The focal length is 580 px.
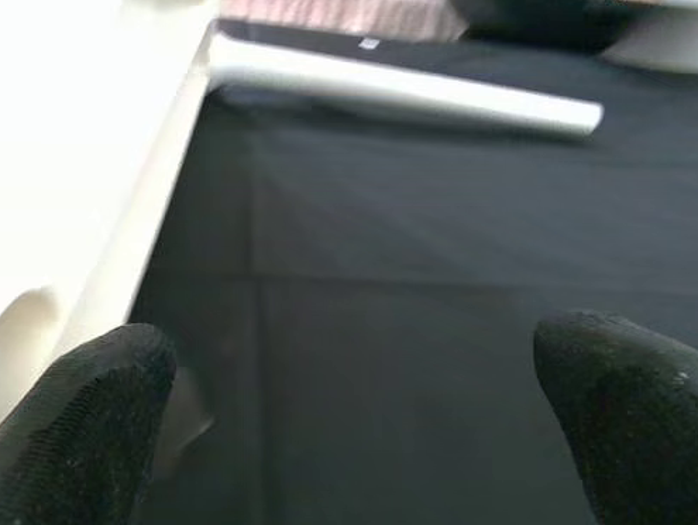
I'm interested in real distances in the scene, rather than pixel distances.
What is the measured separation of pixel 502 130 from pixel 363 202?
0.695 feet

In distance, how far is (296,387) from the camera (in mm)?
240

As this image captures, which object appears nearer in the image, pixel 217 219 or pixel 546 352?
pixel 546 352

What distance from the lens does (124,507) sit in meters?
0.07

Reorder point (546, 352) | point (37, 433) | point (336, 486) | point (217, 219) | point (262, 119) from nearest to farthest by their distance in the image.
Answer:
point (37, 433), point (546, 352), point (336, 486), point (217, 219), point (262, 119)

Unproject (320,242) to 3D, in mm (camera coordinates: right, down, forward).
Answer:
(-17, -12, 331)

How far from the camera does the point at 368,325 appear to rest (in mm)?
277

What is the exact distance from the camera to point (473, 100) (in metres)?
0.50

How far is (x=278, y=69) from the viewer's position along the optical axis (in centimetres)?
46.3

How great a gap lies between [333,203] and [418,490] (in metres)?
0.21

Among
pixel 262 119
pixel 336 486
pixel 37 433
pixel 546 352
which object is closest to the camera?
pixel 37 433

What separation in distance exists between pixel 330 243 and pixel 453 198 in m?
0.11

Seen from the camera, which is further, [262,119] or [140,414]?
[262,119]

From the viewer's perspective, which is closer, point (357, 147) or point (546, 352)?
point (546, 352)

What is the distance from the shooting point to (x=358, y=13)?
1.05 m

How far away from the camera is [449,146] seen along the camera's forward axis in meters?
0.47

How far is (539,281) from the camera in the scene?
13.09 inches

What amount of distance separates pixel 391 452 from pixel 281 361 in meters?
0.06

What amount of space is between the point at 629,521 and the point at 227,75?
446 mm

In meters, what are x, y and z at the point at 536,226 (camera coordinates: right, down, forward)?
(0.124, -0.024, 0.387)

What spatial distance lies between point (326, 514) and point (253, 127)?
326 millimetres

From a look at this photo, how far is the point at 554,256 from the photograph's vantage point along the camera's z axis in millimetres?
359

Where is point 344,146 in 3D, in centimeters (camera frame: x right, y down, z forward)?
(-0.4, -9.0, 44.4)
